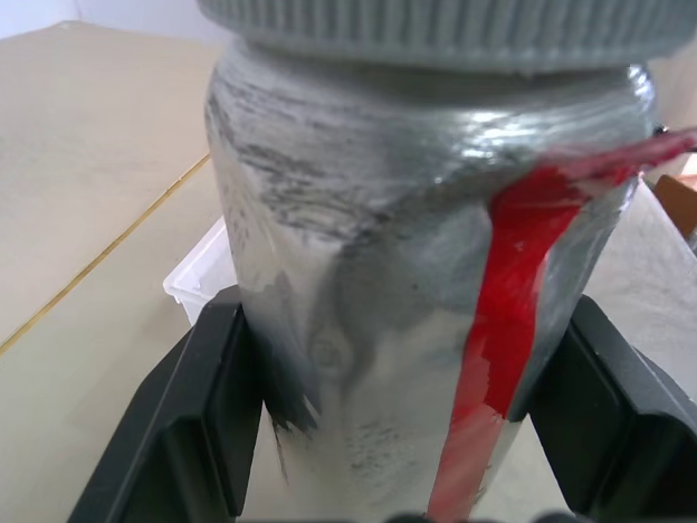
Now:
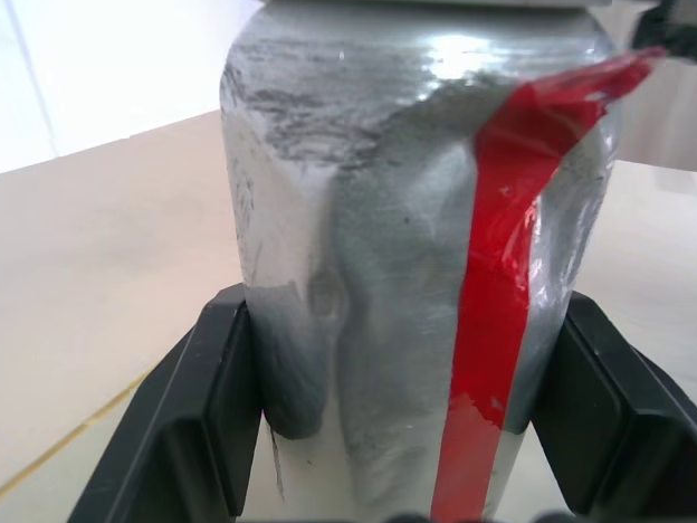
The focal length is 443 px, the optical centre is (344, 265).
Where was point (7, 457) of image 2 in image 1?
out of view
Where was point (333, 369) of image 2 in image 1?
moved
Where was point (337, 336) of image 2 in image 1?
moved
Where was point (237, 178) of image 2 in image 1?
moved
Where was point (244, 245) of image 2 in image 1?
moved
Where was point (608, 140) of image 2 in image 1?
moved
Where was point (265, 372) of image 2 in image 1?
on the gripper
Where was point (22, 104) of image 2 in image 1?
out of view
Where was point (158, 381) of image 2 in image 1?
on the gripper
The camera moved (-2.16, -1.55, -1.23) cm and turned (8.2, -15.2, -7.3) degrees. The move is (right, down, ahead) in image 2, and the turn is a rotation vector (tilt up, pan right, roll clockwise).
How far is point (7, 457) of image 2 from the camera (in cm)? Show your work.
Same point in image 1: out of view, so can't triangulate
Depth by eye: about 19.7 cm
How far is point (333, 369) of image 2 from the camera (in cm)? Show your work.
Same point in image 1: it moved, so can't triangulate
Depth by eye: about 6.4 cm
